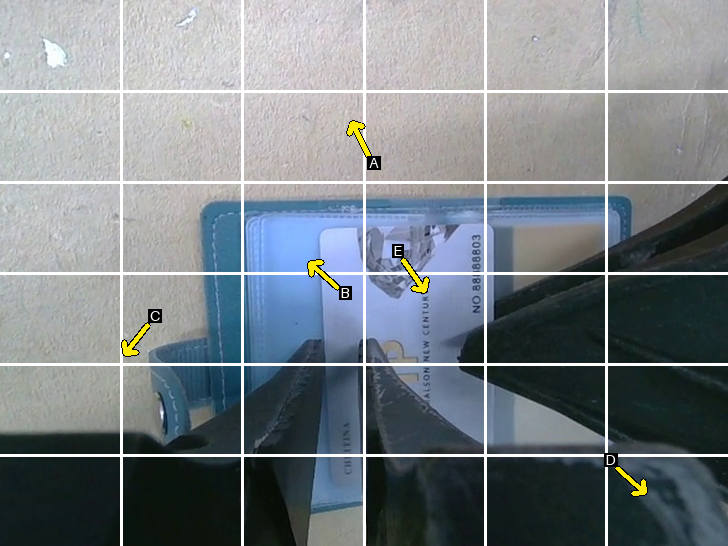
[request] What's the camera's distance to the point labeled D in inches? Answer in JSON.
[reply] {"value_in": 1.2}
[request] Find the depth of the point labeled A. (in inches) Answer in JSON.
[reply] {"value_in": 6.1}
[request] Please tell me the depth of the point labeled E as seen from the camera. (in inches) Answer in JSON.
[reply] {"value_in": 6.1}
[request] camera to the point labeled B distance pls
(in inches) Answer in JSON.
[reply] {"value_in": 5.8}
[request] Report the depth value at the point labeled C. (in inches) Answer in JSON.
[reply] {"value_in": 5.6}
